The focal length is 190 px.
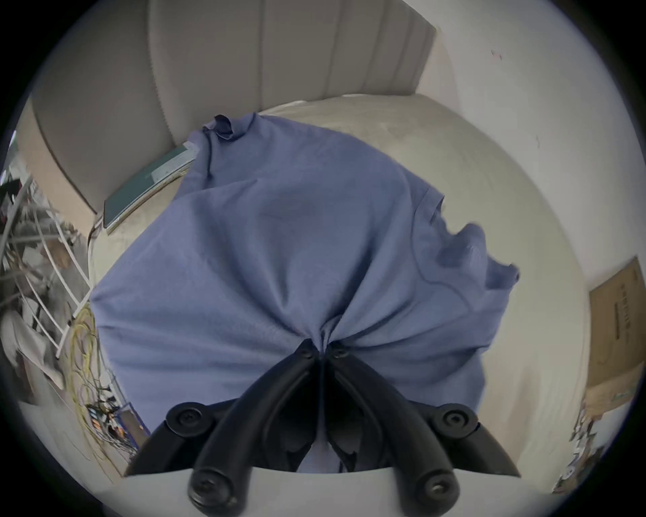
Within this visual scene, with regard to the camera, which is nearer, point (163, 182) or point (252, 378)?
point (252, 378)

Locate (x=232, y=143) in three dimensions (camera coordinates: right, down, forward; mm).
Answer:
(-126, -161, 214)

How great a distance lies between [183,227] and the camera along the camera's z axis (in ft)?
0.443

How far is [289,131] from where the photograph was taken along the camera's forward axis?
212 millimetres

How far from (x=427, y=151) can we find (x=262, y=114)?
0.321 m

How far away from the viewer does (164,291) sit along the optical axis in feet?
0.395

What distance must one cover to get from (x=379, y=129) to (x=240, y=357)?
1.348 feet

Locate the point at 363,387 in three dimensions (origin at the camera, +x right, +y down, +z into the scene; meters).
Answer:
(0.016, 0.050, 0.063)

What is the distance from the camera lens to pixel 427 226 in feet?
0.571

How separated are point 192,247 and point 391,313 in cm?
16.3

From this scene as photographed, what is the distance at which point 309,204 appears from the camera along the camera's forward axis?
173 mm

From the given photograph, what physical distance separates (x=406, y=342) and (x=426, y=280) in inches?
2.17

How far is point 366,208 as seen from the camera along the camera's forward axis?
17.1 cm

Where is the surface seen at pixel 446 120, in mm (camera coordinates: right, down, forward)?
(451, -508, 478)

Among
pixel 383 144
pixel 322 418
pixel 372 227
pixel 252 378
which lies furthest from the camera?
pixel 383 144

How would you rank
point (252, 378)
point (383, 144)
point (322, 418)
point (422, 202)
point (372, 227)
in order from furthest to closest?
1. point (383, 144)
2. point (422, 202)
3. point (372, 227)
4. point (252, 378)
5. point (322, 418)

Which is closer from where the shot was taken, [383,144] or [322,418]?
[322,418]

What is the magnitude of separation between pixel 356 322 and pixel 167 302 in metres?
0.148

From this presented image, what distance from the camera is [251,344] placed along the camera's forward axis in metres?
0.118

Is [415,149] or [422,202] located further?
[415,149]

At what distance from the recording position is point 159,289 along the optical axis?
12.0 centimetres

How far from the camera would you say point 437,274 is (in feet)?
0.487

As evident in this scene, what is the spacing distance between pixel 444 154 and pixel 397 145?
0.132 metres
